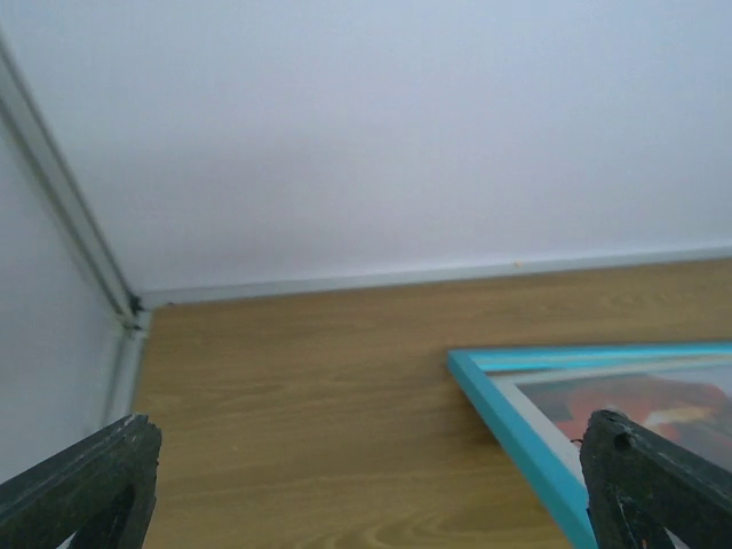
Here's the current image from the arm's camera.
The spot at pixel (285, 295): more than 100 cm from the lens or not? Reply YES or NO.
NO.

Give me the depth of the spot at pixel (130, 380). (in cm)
~49.3 cm.

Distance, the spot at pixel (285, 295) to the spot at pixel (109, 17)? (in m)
~0.339 m.

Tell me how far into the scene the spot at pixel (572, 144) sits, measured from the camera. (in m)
~0.503 m.

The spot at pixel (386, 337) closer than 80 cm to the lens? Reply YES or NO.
YES.

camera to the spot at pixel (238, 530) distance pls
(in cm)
~39.9 cm.

